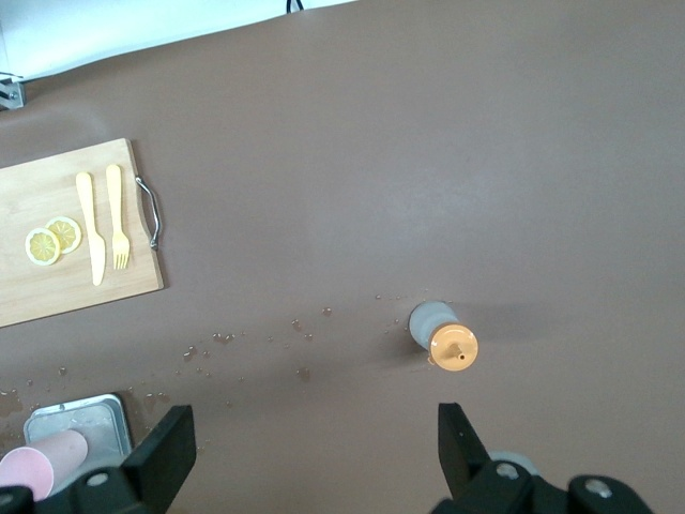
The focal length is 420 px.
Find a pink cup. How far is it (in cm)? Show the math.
Pixel: (39, 465)
Endpoints: (35, 441), (52, 487)
Size in the image = sqrt((52 - 35)^2 + (487 - 441)^2) = 49 px
Physical size: about 6.5 cm
Distance from the camera = focal length * physical size / size in the image = 420 * 6.5 / 49 = 55.7 cm
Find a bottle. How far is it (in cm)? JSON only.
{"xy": [436, 327], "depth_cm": 48.2}
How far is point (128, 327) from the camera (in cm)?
65.2
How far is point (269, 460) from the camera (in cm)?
64.0
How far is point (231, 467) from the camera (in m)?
0.644
